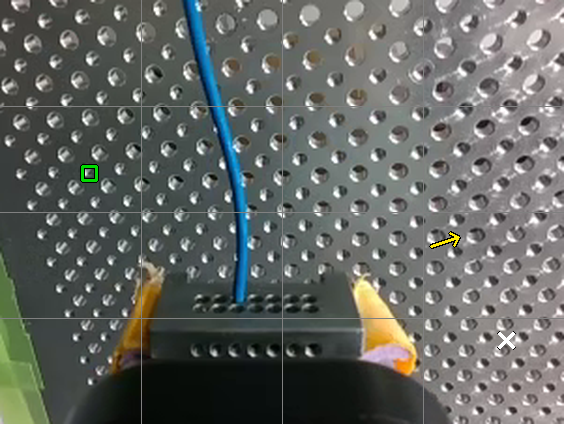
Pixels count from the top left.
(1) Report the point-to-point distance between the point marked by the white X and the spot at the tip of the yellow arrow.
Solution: The distance of the point marked by the white X from the spot at the tip of the yellow arrow is about 8 cm.
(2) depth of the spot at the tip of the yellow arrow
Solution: The scene depth at the spot at the tip of the yellow arrow is 31 cm.
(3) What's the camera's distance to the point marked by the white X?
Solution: Looking through the camera, the point marked by the white X is about 34 cm away.
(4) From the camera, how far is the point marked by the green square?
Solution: The distance from the camera to the point marked by the green square comes out to 32 cm.
